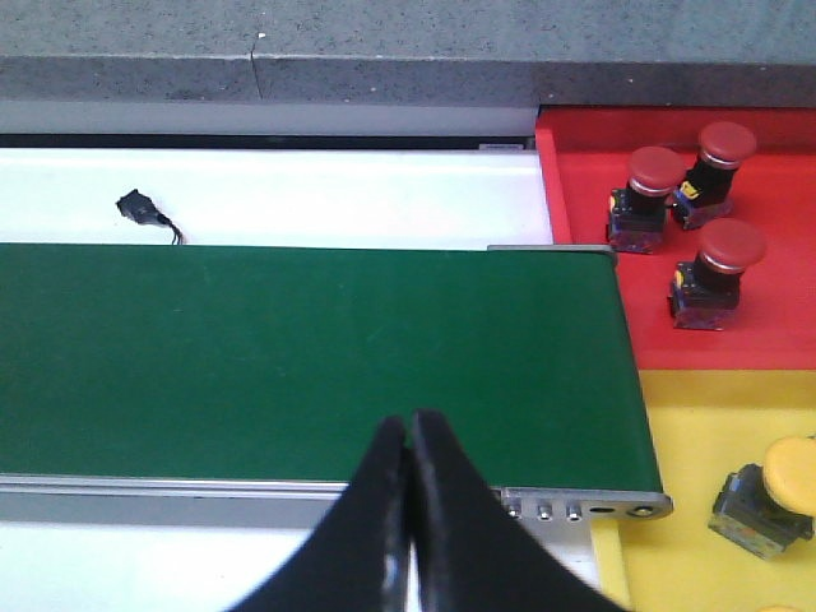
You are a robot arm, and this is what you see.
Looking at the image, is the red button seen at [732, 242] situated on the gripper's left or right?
right
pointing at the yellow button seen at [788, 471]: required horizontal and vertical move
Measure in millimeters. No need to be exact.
173 millimetres to the right; 109 millimetres down
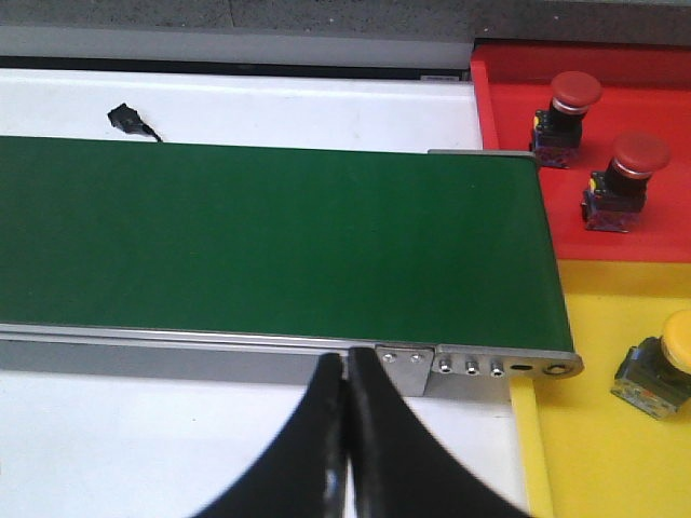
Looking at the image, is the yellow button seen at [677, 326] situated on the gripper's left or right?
right
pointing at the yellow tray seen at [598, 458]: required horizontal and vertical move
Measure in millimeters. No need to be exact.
150 millimetres to the right; 161 millimetres down
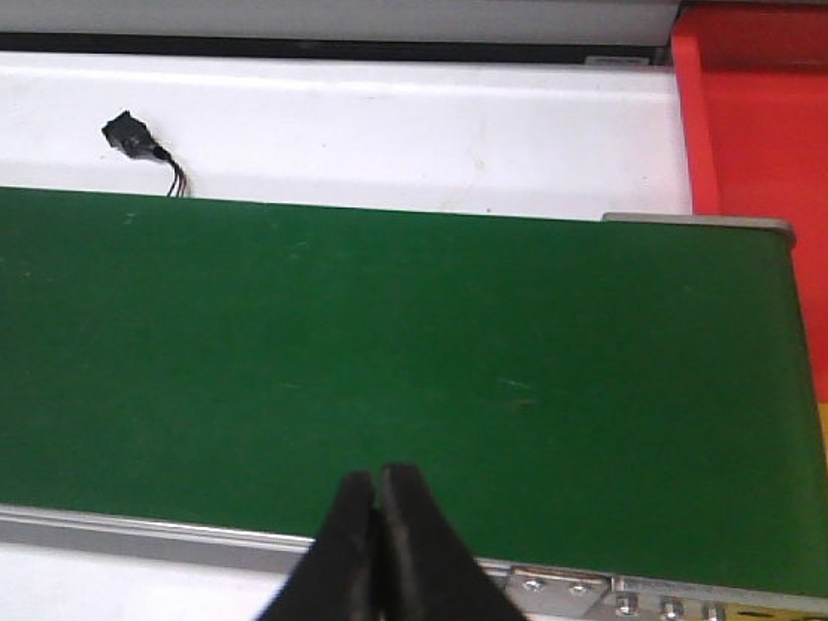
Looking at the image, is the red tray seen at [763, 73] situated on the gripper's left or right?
right
